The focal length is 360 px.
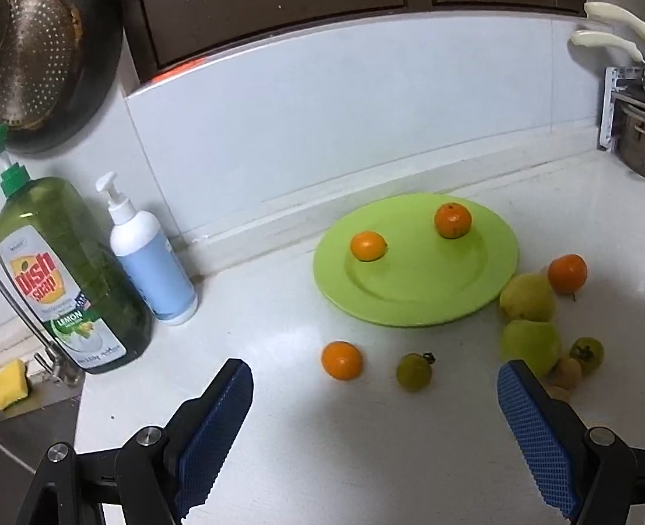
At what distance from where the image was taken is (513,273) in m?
0.304

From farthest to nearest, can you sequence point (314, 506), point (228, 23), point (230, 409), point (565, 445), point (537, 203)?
1. point (537, 203)
2. point (228, 23)
3. point (314, 506)
4. point (230, 409)
5. point (565, 445)

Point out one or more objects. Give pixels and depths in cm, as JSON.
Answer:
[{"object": "green plate", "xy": [414, 301], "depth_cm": 32.7}, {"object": "small green fruit", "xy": [414, 372], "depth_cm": 25.3}, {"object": "white counter", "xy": [379, 484], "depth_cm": 21.0}, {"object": "dish soap bottle", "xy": [70, 280], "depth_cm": 28.9}]

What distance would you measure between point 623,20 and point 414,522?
66.3cm

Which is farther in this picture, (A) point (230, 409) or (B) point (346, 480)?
(B) point (346, 480)

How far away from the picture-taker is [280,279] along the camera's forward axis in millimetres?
417

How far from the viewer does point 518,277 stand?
0.269m

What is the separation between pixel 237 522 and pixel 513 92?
600 mm

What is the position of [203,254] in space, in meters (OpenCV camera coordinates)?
(-0.153, -0.010, 0.444)

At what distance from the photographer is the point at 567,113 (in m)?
0.466

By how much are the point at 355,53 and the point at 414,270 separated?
25.7 centimetres

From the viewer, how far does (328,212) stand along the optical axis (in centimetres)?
45.6

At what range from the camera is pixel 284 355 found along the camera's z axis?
32.5 centimetres

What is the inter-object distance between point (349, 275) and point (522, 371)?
0.926ft

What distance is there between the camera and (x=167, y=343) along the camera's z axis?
37.6 centimetres

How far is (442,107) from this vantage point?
1.389ft

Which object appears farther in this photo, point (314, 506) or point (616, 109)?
point (616, 109)

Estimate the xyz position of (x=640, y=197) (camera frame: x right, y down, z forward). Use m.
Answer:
(0.466, -0.101, 0.370)
